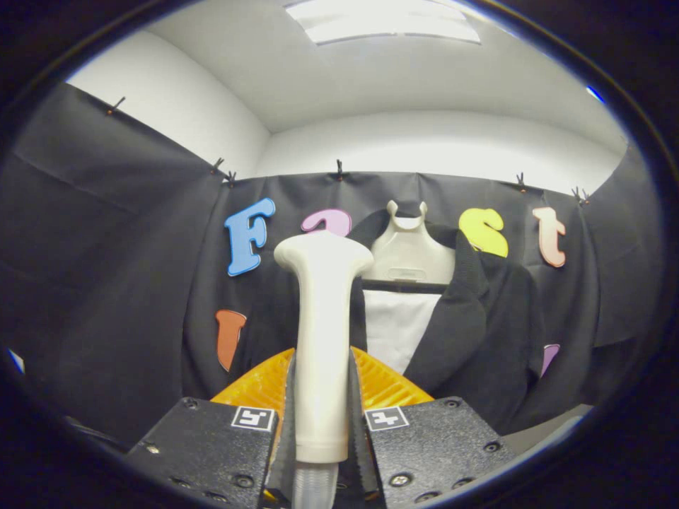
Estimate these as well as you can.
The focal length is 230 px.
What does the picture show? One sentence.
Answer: A gripper holds a white handheld tool in front of a black jacket on a white hanger, with colorful letters on a black curtain behind.
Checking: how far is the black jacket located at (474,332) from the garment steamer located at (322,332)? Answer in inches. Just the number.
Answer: 6.7
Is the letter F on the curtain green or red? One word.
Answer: Blue
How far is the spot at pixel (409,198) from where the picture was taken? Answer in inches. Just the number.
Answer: 33.2
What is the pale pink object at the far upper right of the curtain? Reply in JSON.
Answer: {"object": "letter t"}
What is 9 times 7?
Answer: 9 times 7 is 63.
